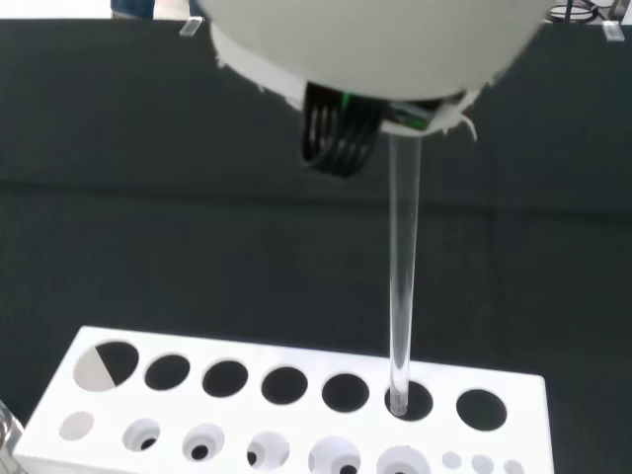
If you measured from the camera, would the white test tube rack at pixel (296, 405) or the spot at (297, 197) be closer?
The white test tube rack at pixel (296, 405) sits closer.

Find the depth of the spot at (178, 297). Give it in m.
0.442 m or so.

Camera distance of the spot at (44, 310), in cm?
The camera is 43.9 cm from the spot at (44, 310).

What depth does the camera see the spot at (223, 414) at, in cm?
Approximately 27.4 cm.

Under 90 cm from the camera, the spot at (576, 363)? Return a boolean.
true

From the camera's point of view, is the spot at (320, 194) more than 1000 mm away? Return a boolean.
false

